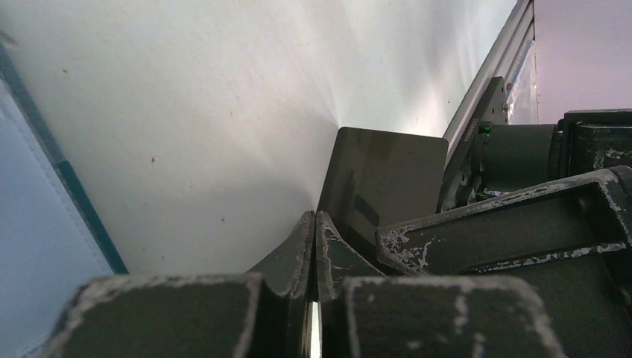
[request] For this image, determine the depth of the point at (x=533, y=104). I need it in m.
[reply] 0.509 m
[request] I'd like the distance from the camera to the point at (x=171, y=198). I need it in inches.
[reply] 4.1 in
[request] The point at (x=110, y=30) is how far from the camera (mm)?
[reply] 88 mm
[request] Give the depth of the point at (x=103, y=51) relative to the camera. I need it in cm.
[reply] 8.8 cm
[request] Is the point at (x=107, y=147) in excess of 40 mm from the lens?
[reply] Yes
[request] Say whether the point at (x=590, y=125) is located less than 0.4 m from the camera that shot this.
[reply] Yes
